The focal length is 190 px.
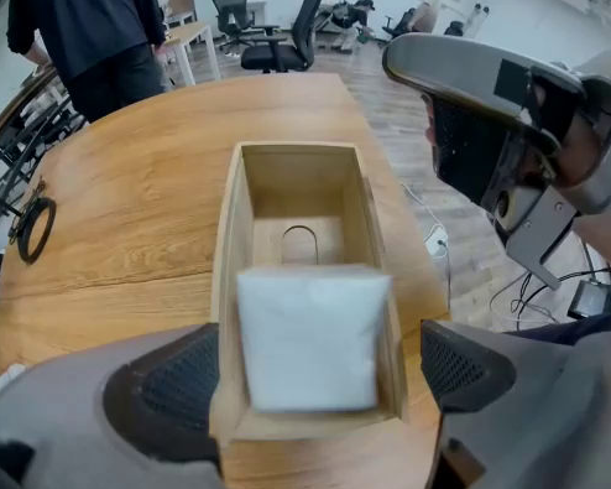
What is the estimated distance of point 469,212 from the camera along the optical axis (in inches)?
46.57

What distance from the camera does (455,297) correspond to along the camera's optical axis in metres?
0.945

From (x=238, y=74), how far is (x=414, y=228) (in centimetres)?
280.0

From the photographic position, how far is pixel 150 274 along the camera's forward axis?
19.1 cm

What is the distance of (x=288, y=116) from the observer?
295 mm

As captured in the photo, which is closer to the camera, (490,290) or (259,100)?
(259,100)

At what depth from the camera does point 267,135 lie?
0.273 m

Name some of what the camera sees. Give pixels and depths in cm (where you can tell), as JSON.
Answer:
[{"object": "open wooden box", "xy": [301, 197], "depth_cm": 22.2}, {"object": "white packet", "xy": [306, 338]}]

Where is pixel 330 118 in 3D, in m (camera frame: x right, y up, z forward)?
(0.043, 0.234, 0.302)

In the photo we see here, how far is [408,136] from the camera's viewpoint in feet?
4.669

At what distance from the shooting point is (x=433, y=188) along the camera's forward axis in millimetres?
1223

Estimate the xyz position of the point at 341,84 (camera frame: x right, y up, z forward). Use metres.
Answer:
(0.081, 0.384, 0.357)

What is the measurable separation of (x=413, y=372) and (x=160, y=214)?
36.2cm

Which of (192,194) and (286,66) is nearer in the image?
(192,194)

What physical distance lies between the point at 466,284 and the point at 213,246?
1426 mm

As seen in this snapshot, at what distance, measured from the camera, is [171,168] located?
244 millimetres

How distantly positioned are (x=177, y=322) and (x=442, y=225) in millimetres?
1448

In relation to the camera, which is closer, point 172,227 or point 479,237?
point 172,227
